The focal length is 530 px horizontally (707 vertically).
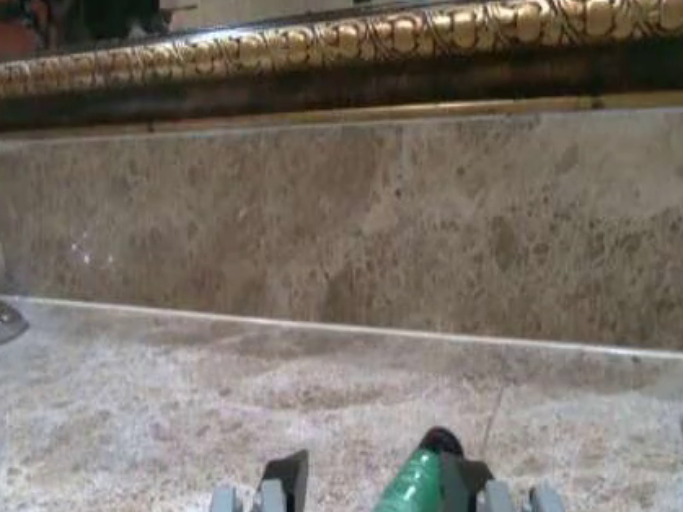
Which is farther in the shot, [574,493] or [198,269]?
[198,269]

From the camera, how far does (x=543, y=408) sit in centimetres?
31.6

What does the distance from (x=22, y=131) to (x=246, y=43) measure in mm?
263

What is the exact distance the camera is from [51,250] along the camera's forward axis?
20.83 inches

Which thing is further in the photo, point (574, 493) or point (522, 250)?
point (522, 250)

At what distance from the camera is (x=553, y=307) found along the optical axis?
370mm

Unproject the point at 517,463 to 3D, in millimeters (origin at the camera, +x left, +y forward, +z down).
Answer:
(-95, 278, 84)

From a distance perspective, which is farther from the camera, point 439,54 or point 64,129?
point 64,129

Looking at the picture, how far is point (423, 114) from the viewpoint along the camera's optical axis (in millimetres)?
376

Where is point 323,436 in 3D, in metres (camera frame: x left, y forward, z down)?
(0.011, 0.315, 0.082)

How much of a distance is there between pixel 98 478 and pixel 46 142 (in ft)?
0.975

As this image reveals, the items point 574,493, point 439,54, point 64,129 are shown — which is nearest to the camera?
point 574,493

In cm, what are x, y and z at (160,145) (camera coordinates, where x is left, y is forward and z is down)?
(15.4, 45.7, -6.9)

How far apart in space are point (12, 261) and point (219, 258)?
0.830 ft

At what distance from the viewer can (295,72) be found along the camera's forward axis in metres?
0.394

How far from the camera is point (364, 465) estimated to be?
0.290 meters

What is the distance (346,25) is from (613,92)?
176 mm

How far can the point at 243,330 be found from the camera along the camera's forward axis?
1.461 feet

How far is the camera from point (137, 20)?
1462 mm

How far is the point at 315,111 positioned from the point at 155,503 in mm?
234

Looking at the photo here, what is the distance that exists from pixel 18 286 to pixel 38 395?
209mm

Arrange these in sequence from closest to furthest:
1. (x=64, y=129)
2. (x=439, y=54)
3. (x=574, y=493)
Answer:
(x=574, y=493)
(x=439, y=54)
(x=64, y=129)

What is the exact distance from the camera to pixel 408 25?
354 mm
